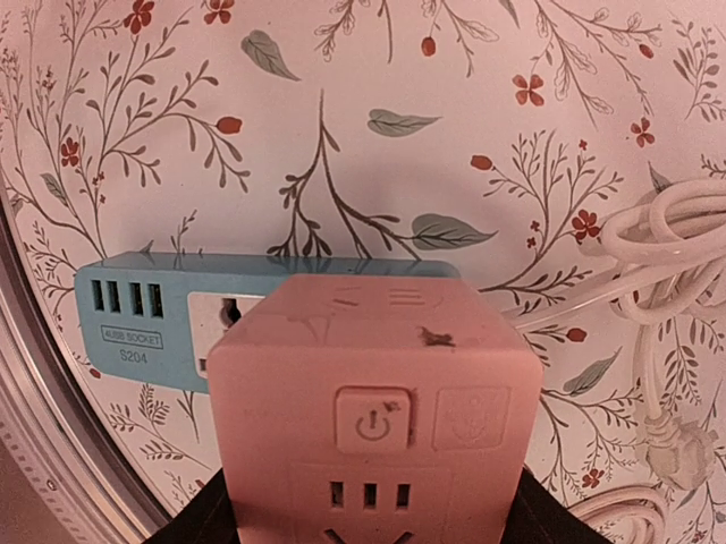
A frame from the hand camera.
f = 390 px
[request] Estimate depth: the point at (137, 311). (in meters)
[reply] 0.128 meters
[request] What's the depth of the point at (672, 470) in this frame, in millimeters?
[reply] 157 millimeters
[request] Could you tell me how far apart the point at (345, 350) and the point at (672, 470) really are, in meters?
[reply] 0.233 meters
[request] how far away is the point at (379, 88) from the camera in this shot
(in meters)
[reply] 0.135 meters
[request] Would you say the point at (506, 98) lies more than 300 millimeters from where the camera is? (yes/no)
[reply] No
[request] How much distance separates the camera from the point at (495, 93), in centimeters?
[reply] 13.1 centimeters
